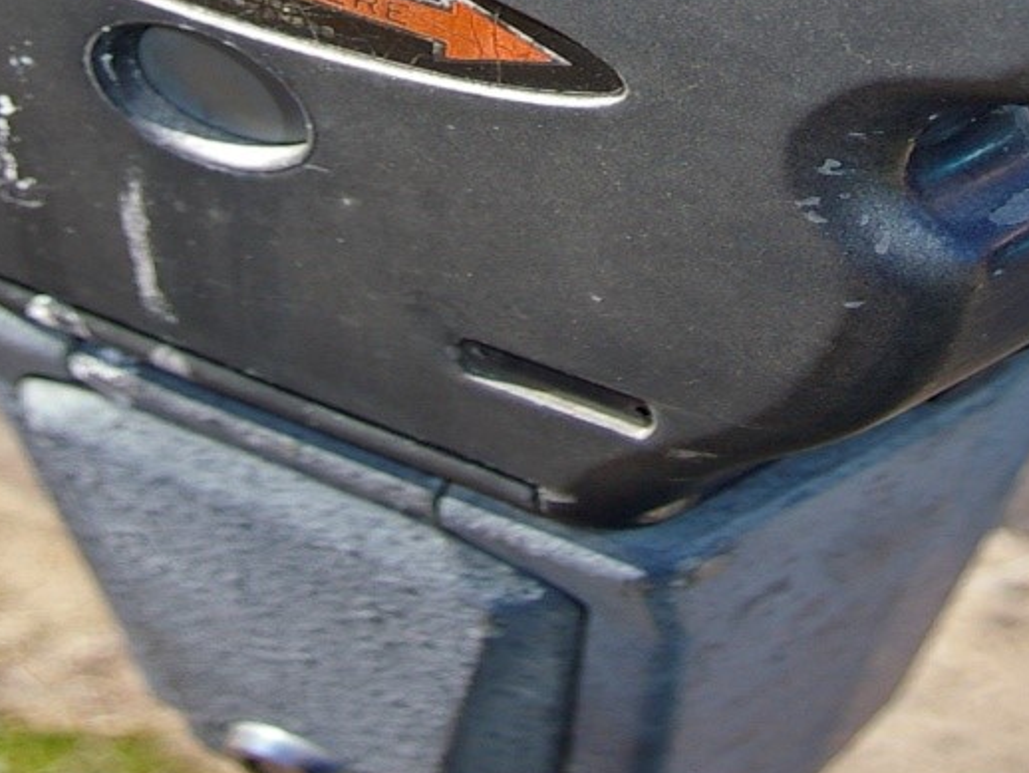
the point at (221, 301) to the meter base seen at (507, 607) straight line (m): 0.041
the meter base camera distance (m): 0.466
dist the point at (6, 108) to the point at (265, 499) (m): 0.051
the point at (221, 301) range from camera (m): 0.461
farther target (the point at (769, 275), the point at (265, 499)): point at (265, 499)
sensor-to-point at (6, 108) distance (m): 0.461
